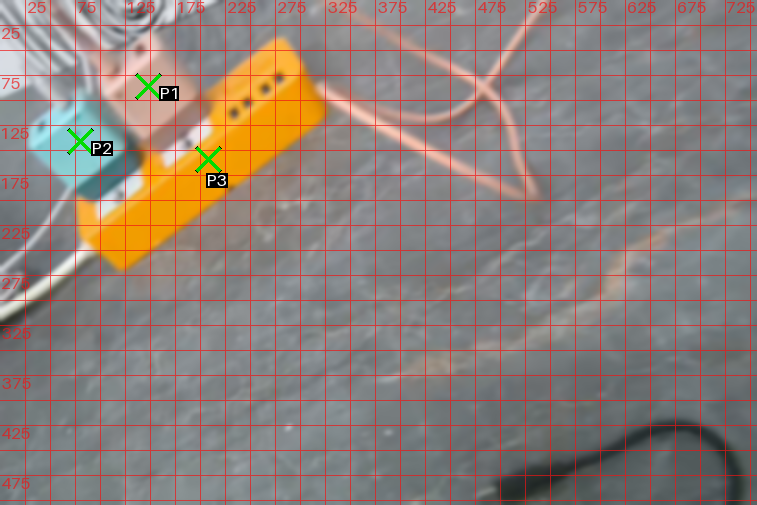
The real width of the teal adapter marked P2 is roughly 0.046 meters.
